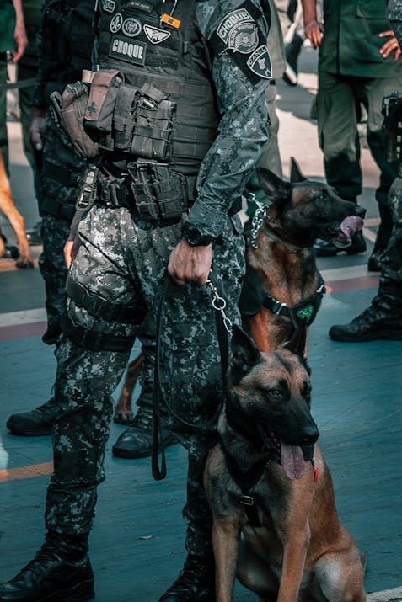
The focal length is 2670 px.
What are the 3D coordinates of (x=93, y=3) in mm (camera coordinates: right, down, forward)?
(-400, -1112, 9968)

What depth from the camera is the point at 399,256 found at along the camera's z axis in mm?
13181

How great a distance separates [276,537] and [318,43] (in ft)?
33.5

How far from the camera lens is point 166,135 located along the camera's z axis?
730 centimetres

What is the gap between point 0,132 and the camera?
54.6 feet

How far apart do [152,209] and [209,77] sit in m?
0.40

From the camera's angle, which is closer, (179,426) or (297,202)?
(179,426)

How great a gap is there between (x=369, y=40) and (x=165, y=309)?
8.69 metres

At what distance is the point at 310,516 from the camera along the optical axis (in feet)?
23.4

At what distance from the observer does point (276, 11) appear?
17.6 metres

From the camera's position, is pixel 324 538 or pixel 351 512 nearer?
pixel 324 538

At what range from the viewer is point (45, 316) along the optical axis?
13.7 m

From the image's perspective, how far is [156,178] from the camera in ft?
24.1

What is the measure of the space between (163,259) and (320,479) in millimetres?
761

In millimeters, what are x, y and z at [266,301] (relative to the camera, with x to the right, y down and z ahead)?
(264, 3, 10730)

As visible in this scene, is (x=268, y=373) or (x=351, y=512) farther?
(x=351, y=512)

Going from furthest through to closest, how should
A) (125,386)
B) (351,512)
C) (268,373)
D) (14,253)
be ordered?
(14,253), (125,386), (351,512), (268,373)

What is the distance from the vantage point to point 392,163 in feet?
47.2

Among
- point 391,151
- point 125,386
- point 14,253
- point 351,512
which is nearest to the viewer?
point 351,512

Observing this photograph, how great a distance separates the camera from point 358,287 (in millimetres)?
14817

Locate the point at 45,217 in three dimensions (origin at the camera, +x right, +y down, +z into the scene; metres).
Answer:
(-0.62, -0.33, 10.63)

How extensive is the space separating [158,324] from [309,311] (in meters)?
3.49

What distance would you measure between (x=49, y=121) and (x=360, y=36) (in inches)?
228
